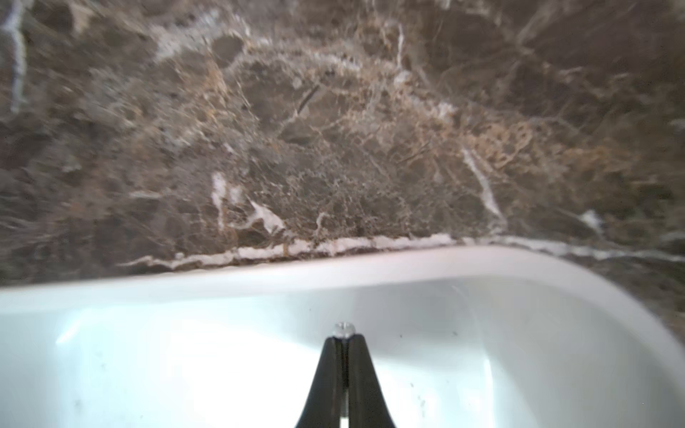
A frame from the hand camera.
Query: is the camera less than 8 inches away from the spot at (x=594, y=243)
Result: yes
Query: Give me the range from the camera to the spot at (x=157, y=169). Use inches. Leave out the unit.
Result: 5.0
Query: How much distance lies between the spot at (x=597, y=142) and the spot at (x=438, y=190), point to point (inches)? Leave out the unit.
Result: 2.9
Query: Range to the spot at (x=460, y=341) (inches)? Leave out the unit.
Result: 4.5
